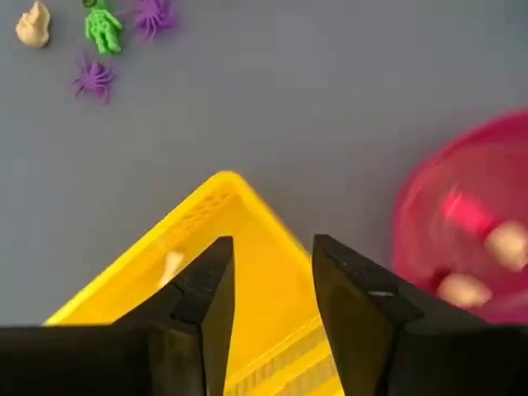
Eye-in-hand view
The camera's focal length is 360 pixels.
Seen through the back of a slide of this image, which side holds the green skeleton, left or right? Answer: right
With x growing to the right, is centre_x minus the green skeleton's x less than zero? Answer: no
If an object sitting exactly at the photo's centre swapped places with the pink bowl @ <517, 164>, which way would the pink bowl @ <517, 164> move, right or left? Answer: left
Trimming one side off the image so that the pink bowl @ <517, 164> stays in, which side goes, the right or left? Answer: left
